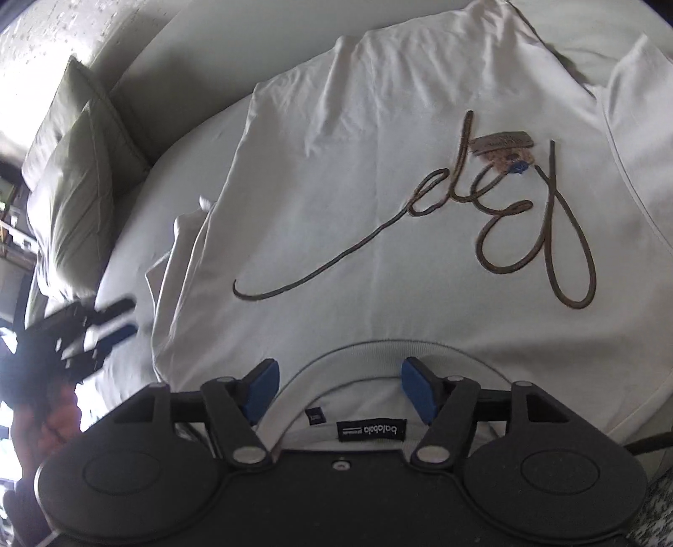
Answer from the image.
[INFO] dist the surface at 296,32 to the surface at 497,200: 471 mm.
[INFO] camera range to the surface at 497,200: 198 mm.
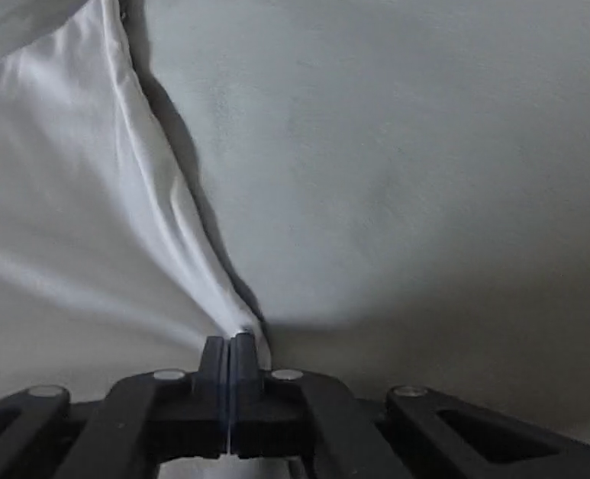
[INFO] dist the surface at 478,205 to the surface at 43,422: 93 mm.
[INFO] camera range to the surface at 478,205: 116 mm.
